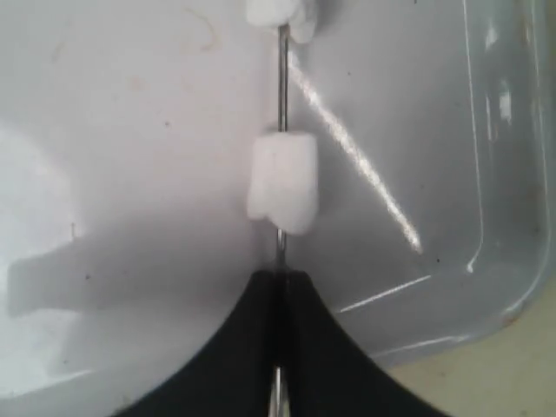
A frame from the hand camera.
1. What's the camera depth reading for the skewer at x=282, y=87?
4.3 inches
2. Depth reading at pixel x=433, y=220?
5.1 inches
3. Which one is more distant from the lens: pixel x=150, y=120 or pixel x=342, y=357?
Pixel x=150, y=120
